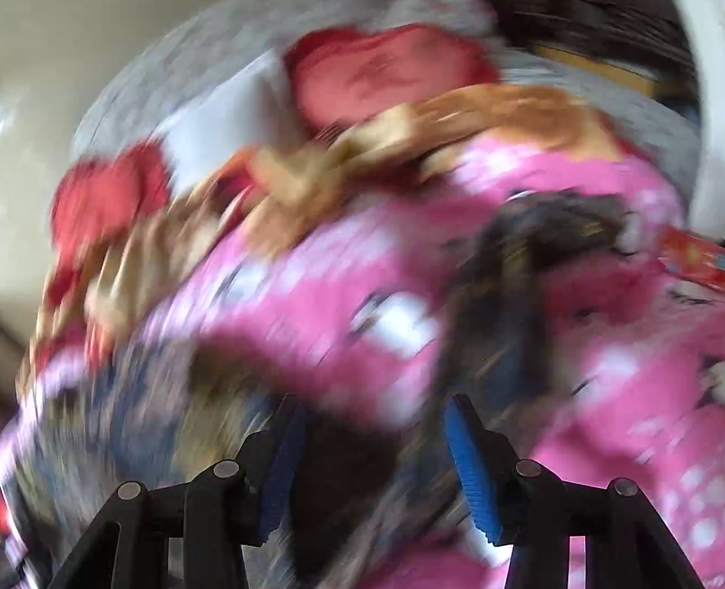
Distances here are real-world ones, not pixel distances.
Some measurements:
distance between pixel x=107, y=237 and pixel x=502, y=478: 56.7cm
farther from lens, pixel x=296, y=336 or pixel x=501, y=326: pixel x=296, y=336
depth of pixel x=188, y=92: 60.7cm
z offset pixel x=107, y=237 from pixel x=571, y=328: 21.9cm
